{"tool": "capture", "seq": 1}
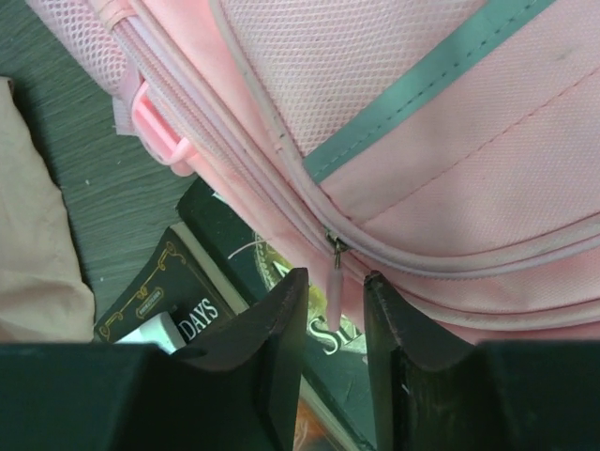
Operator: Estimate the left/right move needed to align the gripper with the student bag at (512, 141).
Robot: 46 millimeters to the right
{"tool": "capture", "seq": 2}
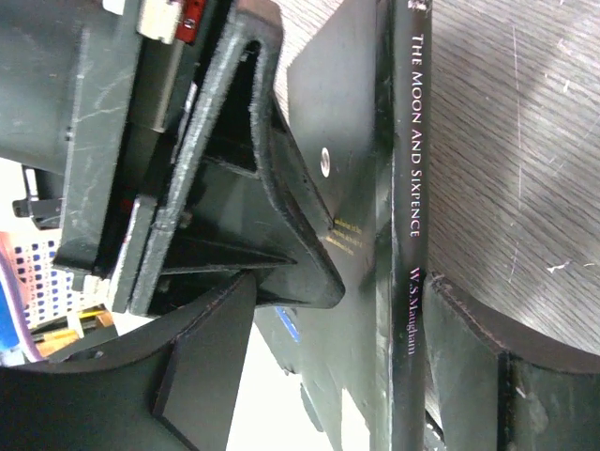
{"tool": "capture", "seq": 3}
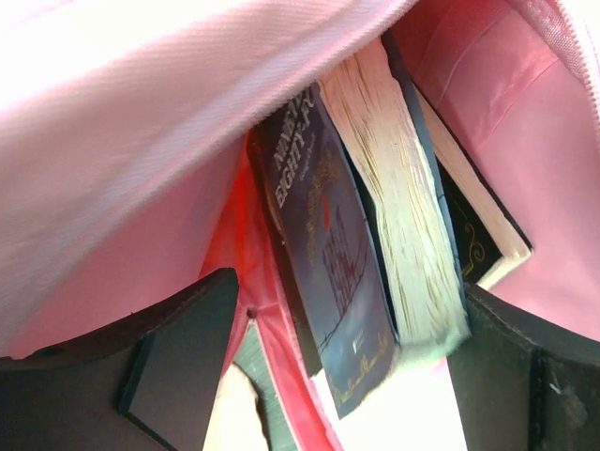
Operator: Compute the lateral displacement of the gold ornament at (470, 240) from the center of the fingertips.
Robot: 58 millimeters to the right
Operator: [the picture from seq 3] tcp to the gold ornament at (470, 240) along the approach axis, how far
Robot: approx. 26 millimeters
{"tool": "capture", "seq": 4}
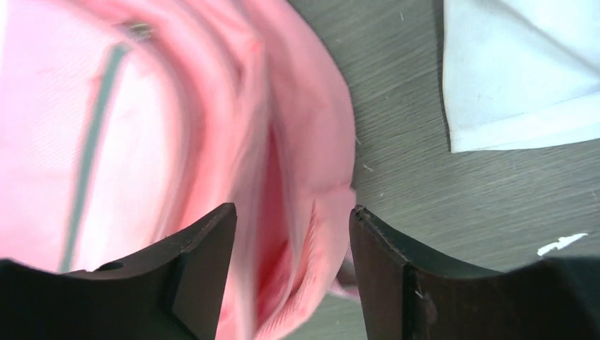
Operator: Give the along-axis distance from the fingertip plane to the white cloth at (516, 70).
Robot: approx. 75 millimeters
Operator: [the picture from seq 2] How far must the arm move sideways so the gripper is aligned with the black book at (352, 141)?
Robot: 8 millimeters to the right
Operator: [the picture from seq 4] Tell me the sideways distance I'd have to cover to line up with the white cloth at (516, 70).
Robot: 131 millimeters to the right
